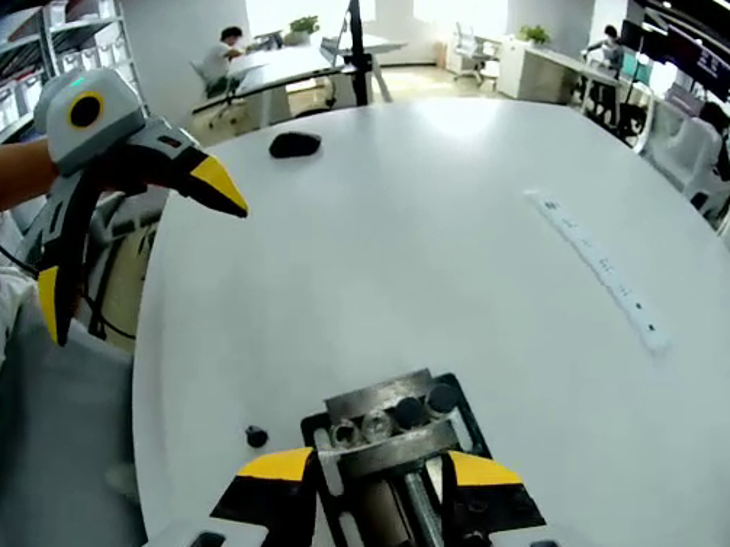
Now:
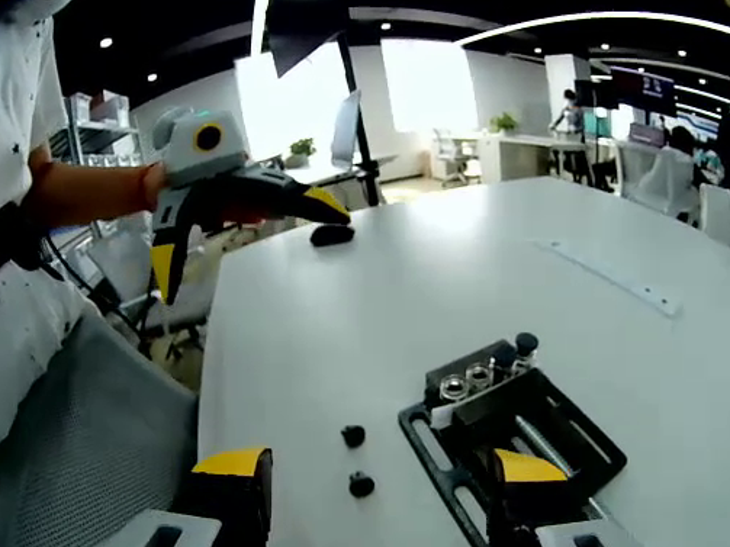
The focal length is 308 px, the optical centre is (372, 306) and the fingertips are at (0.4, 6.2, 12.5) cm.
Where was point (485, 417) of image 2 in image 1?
[369, 473]
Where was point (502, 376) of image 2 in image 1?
[401, 430]
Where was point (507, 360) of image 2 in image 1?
[410, 417]
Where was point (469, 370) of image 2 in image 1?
[370, 412]
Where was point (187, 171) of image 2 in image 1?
[75, 154]
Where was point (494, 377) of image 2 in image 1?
[391, 430]
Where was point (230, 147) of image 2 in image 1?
[113, 115]
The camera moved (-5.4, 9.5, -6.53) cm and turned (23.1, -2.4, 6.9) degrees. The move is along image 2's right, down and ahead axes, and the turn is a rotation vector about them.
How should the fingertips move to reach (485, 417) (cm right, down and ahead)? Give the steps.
Match in image 1: (369, 473)
Lens distortion: large, but it has little effect on this depth
Without the rotation = (369, 473) rotated by (-23.1, 2.4, -6.9) degrees = (422, 692)
Parallax in y = 692 − 417 = 275 px
Pixels from centre = 692 − 306 = 386 px
Depth = (focal length × move down − pixels from centre × move ahead) ÷ parallax = (308 × 9.5 − 386 × (-6.53)) ÷ 275 = (2926 − (-2520.58)) ÷ 275 = 5446.58 ÷ 275 = 19.8 cm
Right of the camera ≈ 8.0 cm
Down from the camera ≈ 7.8 cm
From the fingertips = (right, down, depth) − fingertips = (8.0, 7.8, 19.8) − (0.4, 6.2, 12.5) = (7.6, 1.6, 7.3) cm
Is that point where the fingertips would close? no
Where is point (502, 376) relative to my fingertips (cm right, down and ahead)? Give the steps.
Match in image 1: (401, 430)
Lens distortion: small
Without the rotation = (401, 430) rotated by (-23.1, 2.4, -6.9) degrees = (454, 608)
Parallax in y = 608 − 376 = 232 px
Pixels from centre = 608 − 306 = 302 px
Depth = (focal length × move down − pixels from centre × move ahead) ÷ parallax = (308 × 9.5 − 302 × (-6.53)) ÷ 232 = (2926 − (-1972.06)) ÷ 232 = 4898.06 ÷ 232 = 21.1 cm
Right of the camera ≈ 9.7 cm
Down from the camera ≈ 5.2 cm
From the fingertips = (right, down, depth) − fingertips = (9.7, 5.2, 21.1) − (0.4, 6.2, 12.5) = (9.3, -1.0, 8.6) cm
Is that point where the fingertips would close? no
